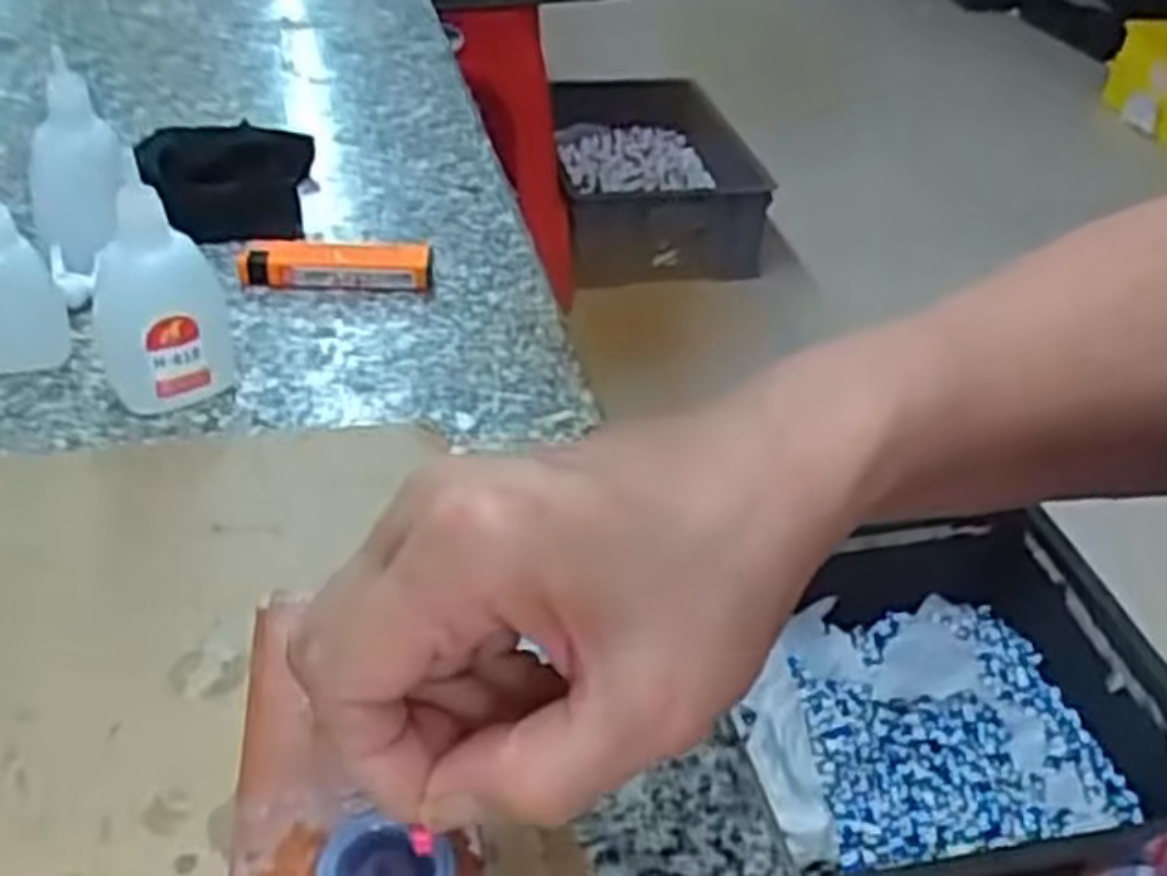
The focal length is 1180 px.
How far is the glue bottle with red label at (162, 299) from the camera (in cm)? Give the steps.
Edge pixels: (125, 151), (177, 410)
Physical size ~ 9.4 cm
Size in pixels = sqrt((177 - 125)**2 + (410 - 151)**2) = 264 px
Distance from the camera = focal length * physical size / size in pixels = 1180 * 9.4 / 264 = 42.0 cm
